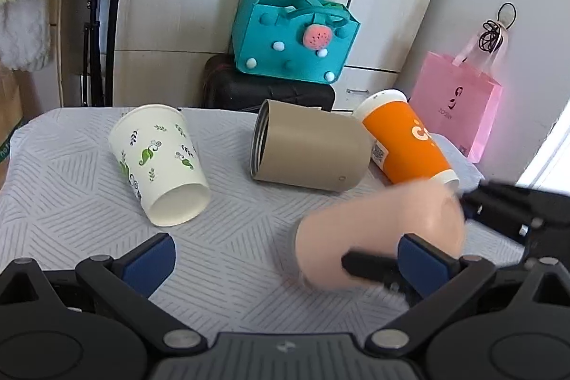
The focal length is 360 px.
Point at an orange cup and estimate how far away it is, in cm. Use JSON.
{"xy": [410, 145], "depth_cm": 36.2}
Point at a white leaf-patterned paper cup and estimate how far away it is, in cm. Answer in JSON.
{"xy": [161, 164], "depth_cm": 24.1}
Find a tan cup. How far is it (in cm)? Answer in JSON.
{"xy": [308, 152], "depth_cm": 30.4}
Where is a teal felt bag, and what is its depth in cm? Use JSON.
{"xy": [294, 35], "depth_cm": 81.1}
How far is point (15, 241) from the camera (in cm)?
19.9
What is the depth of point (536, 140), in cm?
77.5
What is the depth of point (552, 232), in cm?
15.2
